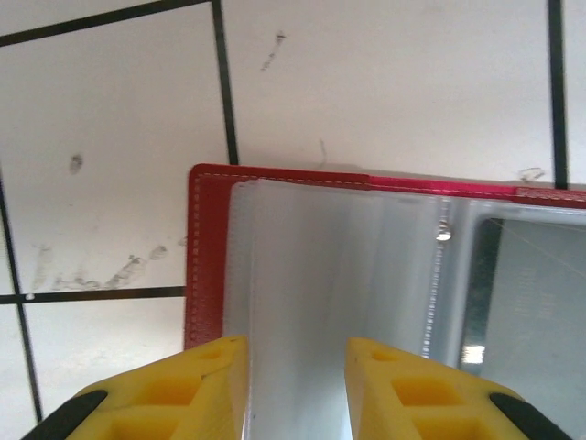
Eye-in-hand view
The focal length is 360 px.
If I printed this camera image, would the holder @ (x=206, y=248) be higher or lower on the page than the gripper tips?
Higher.
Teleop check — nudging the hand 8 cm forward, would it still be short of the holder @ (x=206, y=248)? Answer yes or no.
No.
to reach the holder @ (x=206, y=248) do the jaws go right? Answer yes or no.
No.
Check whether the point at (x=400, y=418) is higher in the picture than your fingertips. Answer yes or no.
No.
